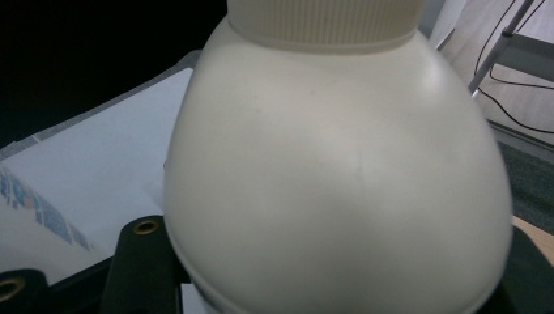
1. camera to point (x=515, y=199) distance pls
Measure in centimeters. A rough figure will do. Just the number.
112
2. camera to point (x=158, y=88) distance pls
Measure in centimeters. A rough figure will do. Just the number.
50
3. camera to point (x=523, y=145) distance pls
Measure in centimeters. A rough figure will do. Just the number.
131
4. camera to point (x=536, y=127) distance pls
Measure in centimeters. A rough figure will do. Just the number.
139
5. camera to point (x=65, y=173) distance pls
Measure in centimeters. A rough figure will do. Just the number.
38
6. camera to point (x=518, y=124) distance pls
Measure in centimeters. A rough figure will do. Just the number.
140
